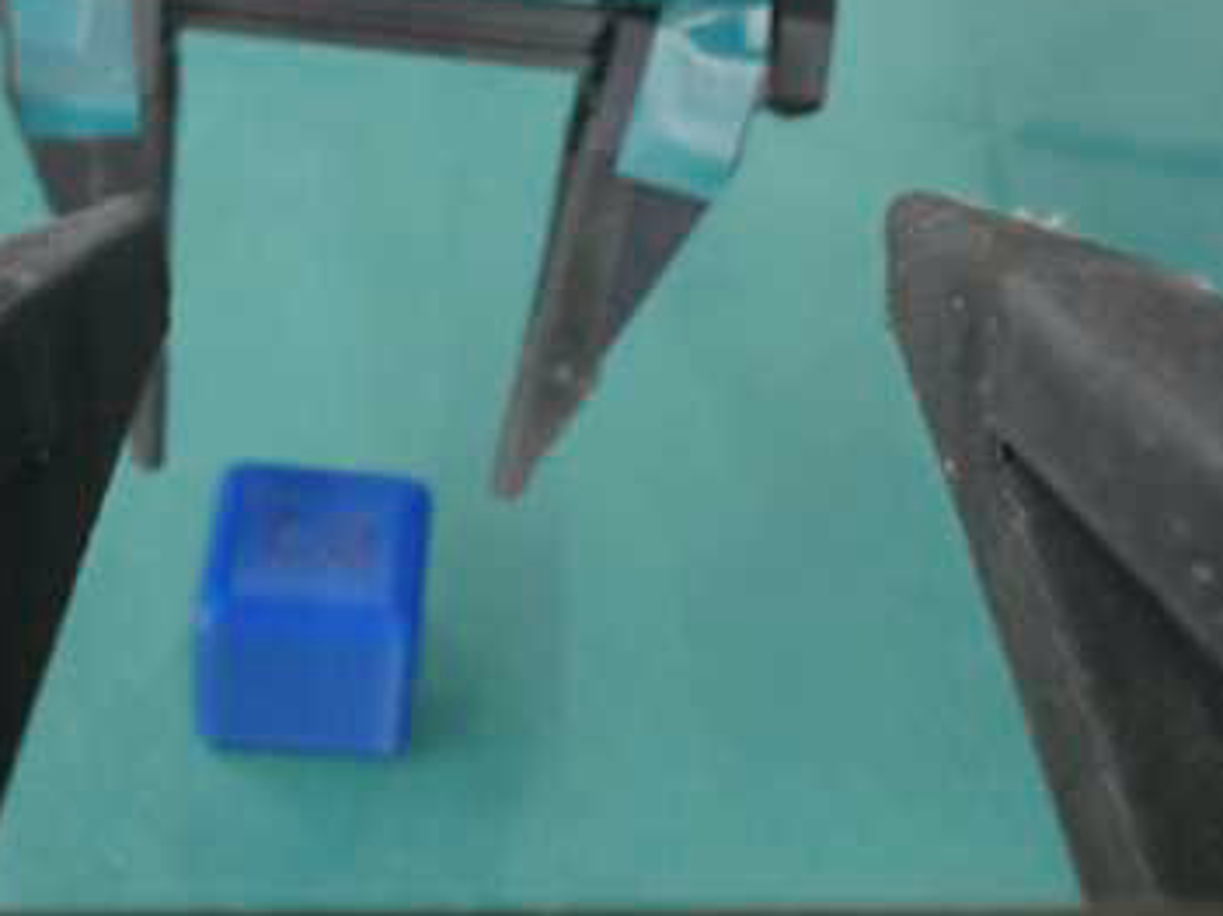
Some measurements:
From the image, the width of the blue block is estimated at 4 cm.
